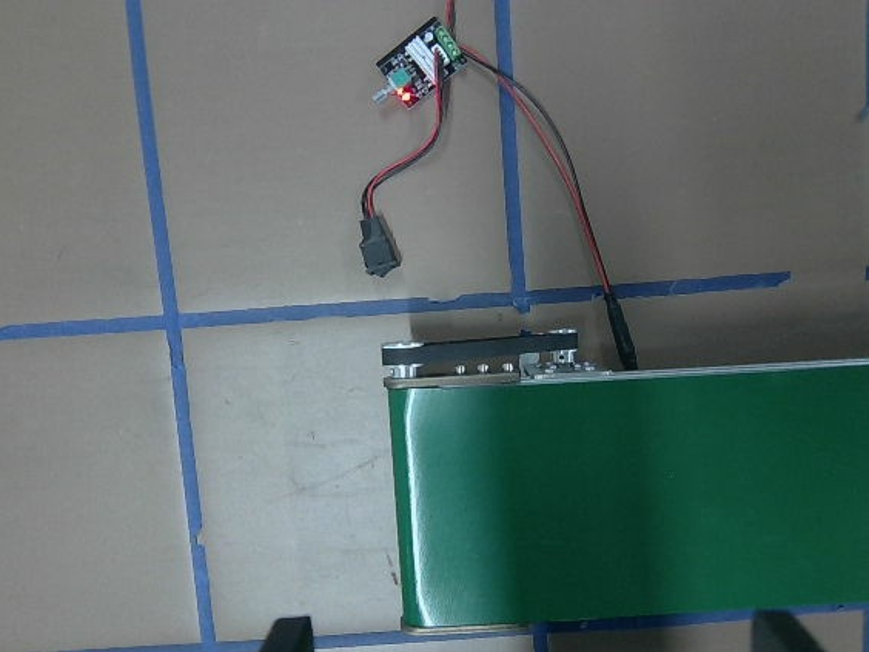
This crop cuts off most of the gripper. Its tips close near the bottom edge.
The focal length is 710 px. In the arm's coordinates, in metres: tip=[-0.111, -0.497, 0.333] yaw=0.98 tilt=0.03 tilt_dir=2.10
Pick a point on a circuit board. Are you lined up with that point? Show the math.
Circuit board: pixel (407, 65)
Spot straight below the gripper: (489, 432)
Gap right in the image: about -0.048 m
Gap up in the image: about 0.233 m
Image right, in the arm's axes = (cos(yaw), sin(yaw)) = (cos(0.98), sin(0.98)) = (0.557, 0.830)
Image up, in the arm's axes = (-sin(yaw), cos(yaw)) = (-0.830, 0.557)
Move = gap right * image right + gap up * image up = -0.048 * (0.557, 0.830) + 0.233 * (-0.830, 0.557) = (-0.220, 0.090) m
Target = tip + move = (-0.111, -0.497) + (-0.220, 0.090) = (-0.331, -0.407) m
Distance to move = sqrt((-0.220)^2 + 0.090^2) = 0.238 m
Lined up (within 0.02 m)? 0.238 >= 0.02, so no
